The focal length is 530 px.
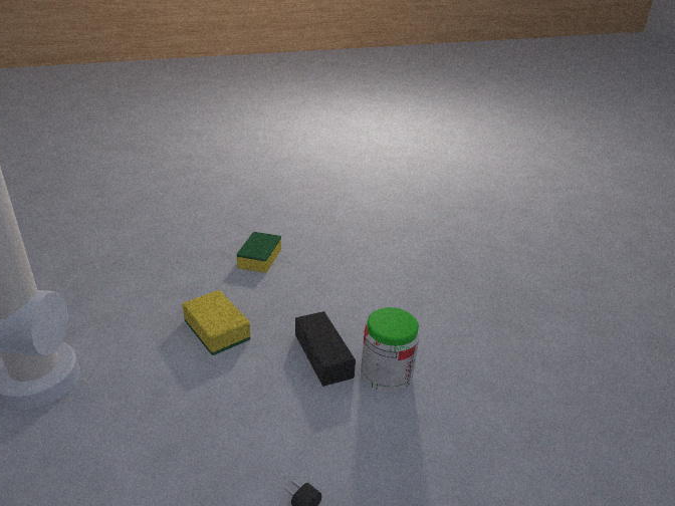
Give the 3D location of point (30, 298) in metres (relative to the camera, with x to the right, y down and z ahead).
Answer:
(-0.413, 0.061, 0.695)

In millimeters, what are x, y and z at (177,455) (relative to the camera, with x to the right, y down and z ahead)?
(-211, 267, 689)

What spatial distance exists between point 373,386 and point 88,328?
49.5cm

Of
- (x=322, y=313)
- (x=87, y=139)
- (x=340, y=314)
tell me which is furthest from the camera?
(x=87, y=139)

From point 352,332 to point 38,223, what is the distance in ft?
2.61

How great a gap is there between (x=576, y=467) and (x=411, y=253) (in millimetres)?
546

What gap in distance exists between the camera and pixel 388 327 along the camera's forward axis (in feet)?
2.51

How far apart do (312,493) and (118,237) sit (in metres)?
0.77

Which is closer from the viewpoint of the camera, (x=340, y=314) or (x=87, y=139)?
(x=340, y=314)

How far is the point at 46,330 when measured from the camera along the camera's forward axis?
71.2 centimetres

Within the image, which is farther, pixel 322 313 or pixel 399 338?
pixel 322 313

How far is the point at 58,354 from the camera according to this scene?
0.79 metres

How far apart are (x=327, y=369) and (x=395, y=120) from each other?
1344 millimetres

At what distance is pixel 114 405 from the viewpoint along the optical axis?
0.75m

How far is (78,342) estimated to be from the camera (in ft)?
2.83

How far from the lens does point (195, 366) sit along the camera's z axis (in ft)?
2.72

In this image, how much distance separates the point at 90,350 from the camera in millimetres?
847

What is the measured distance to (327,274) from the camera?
106.8cm

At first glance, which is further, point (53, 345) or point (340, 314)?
point (340, 314)

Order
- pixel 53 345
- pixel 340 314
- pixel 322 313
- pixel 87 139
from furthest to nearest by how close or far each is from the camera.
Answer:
pixel 87 139 > pixel 340 314 > pixel 322 313 > pixel 53 345

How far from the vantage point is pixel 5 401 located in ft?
2.38

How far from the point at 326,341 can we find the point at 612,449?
1.383ft

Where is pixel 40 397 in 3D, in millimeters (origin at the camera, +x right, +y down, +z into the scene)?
(-421, 204, 732)
